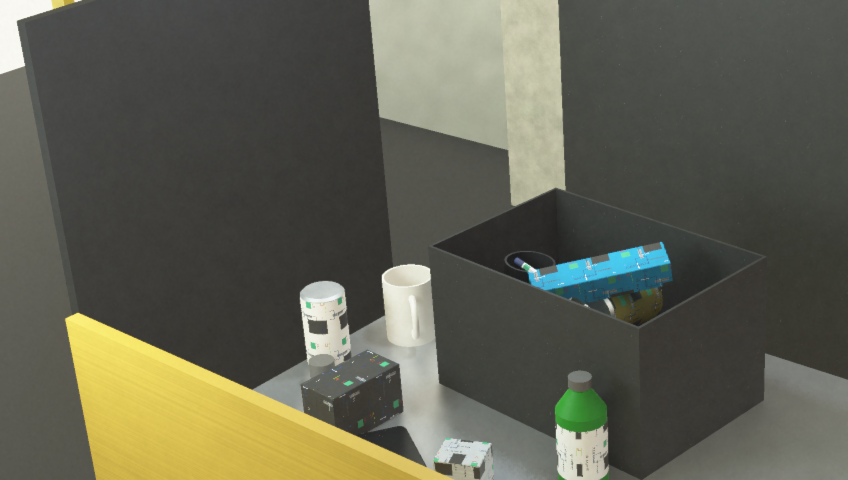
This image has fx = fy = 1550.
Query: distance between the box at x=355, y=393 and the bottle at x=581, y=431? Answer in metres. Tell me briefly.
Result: 0.3 meters or so.
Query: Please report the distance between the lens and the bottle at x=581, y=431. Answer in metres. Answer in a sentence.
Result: The bottle at x=581, y=431 sits about 1.9 meters away.
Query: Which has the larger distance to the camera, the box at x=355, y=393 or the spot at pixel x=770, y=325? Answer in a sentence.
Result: That would be the spot at pixel x=770, y=325.
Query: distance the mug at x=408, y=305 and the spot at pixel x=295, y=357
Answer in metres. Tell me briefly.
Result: About 0.4 meters.
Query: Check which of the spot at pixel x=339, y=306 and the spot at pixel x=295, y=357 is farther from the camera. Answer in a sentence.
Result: The spot at pixel x=295, y=357 is deeper.
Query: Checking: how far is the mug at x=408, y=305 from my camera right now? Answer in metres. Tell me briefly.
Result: Approximately 2.3 meters.
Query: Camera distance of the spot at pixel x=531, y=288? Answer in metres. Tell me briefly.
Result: Maybe 2.0 meters.
